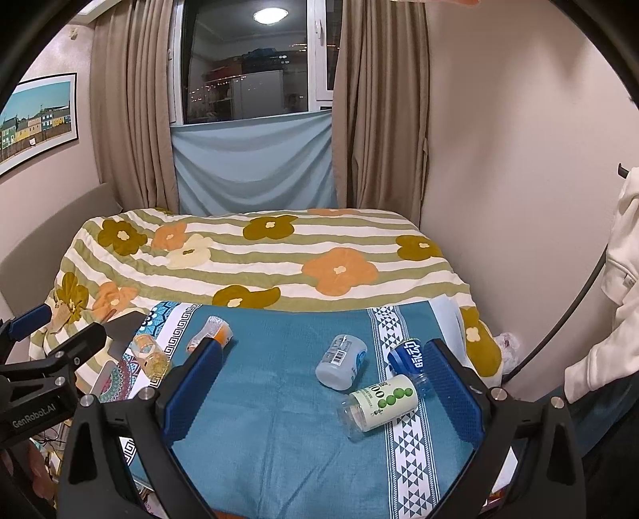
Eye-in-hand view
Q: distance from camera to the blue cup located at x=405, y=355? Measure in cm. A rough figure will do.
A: 35 cm
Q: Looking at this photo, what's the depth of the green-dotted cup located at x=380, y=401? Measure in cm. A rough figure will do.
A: 28 cm
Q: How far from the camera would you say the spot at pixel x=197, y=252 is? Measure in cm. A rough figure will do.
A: 103 cm
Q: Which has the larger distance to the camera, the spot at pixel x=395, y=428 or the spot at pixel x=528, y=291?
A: the spot at pixel x=528, y=291
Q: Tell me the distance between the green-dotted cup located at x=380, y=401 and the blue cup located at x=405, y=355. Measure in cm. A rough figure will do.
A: 9 cm
